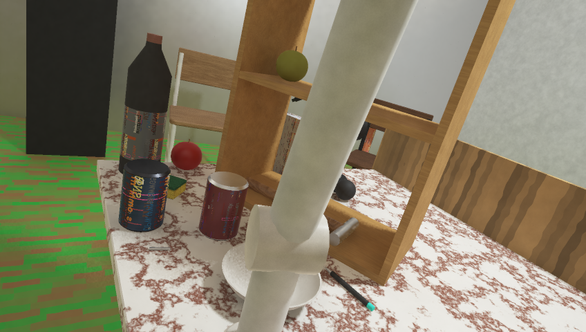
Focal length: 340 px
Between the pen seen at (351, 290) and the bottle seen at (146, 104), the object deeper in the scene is the bottle.
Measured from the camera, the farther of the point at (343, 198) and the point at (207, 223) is the point at (343, 198).
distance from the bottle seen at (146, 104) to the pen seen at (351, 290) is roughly 548 millimeters
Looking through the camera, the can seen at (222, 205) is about 592 millimeters away.
